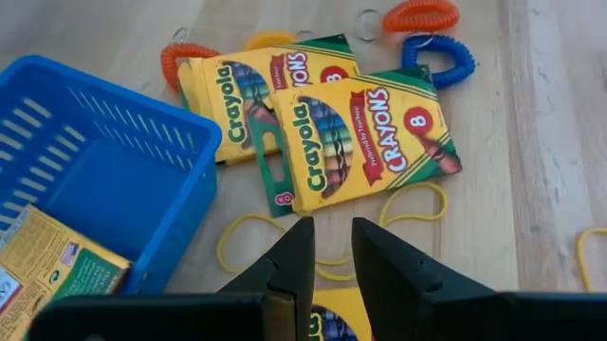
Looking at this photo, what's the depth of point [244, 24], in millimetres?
Close to 234 mm.
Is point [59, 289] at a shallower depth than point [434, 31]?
yep
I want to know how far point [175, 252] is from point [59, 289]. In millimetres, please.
Roughly 47 mm.
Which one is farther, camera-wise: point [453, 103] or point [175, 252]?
Looks like point [453, 103].
